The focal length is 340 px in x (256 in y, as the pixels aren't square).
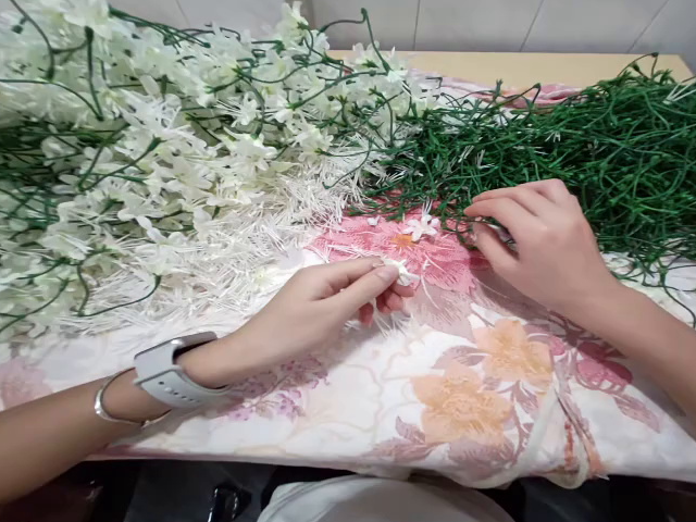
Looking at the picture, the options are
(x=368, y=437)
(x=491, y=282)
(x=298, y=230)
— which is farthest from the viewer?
(x=298, y=230)

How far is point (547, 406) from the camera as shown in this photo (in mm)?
213

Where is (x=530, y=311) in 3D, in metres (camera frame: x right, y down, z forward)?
(0.143, 0.052, 0.253)

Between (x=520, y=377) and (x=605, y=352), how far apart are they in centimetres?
7.1

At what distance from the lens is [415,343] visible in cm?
24.7

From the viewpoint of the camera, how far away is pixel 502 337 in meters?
0.24

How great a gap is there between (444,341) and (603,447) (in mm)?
131

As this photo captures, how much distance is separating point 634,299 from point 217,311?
293 mm

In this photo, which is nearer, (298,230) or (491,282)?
(491,282)

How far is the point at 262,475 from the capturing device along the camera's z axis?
53.4 cm

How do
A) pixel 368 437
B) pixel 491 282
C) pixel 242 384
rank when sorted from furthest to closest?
pixel 491 282, pixel 242 384, pixel 368 437

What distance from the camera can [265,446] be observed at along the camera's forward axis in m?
0.22

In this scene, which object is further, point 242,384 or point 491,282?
point 491,282

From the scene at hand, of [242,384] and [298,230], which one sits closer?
[242,384]

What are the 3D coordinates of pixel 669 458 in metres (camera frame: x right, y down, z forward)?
(0.209, 0.169, 0.197)

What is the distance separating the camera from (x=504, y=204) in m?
0.22

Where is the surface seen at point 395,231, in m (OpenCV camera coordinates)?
(0.044, -0.034, 0.307)

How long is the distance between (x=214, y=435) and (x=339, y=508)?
0.652ft

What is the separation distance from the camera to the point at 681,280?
0.26 m

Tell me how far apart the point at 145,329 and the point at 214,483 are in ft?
1.47

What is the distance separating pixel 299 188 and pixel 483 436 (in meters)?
0.28

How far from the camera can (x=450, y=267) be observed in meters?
0.28

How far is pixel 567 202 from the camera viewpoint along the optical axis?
21.7cm
